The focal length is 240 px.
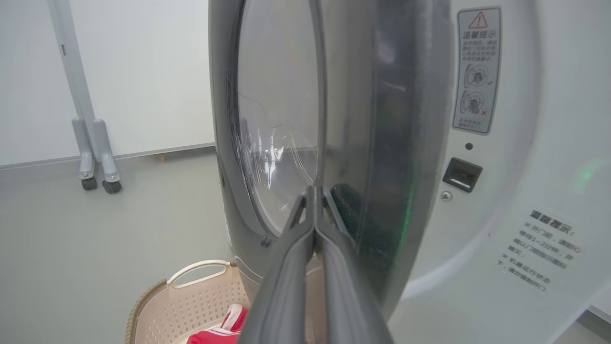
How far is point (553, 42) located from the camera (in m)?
0.12

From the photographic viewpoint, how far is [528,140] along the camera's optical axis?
0.483 ft

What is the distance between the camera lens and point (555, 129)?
13.3 centimetres

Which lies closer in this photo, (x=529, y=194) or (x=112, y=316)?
(x=529, y=194)

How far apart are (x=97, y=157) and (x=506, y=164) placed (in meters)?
1.47

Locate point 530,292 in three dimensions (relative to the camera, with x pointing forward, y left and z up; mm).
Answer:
(150, -151, -68)

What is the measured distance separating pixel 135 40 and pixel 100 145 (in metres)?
0.50

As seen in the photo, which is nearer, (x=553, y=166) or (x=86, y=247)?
(x=553, y=166)

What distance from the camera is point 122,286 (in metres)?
0.58

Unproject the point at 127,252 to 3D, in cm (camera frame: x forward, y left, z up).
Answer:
(68.2, 52.2, -18.4)

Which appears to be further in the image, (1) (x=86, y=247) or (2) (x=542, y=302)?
(1) (x=86, y=247)

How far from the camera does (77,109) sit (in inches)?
39.05

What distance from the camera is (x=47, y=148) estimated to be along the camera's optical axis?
1.01 m

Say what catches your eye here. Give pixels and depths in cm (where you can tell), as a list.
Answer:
- cream basket (158, 296): 38.0 cm
- washing machine door (382, 144)
- red clothes (224, 330)

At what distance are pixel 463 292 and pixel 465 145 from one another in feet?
0.39

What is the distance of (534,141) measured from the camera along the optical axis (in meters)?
0.14

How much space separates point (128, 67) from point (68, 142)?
0.45 meters

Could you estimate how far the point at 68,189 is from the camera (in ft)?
3.23
